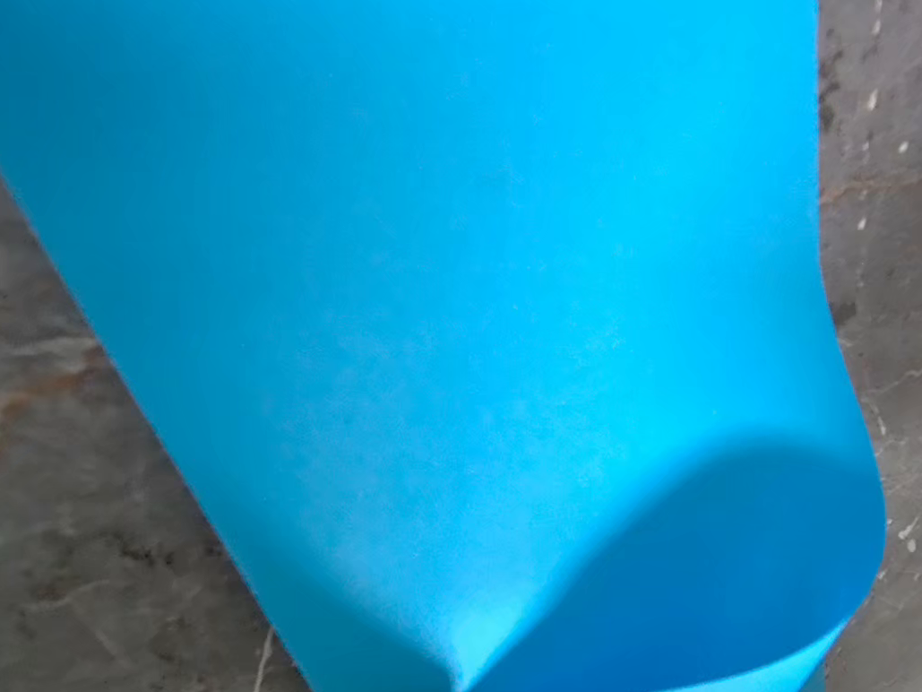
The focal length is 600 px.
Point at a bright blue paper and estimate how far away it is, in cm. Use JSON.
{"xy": [406, 159], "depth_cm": 6.8}
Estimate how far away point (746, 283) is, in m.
0.093
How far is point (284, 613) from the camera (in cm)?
7.9
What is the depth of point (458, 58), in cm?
6.7
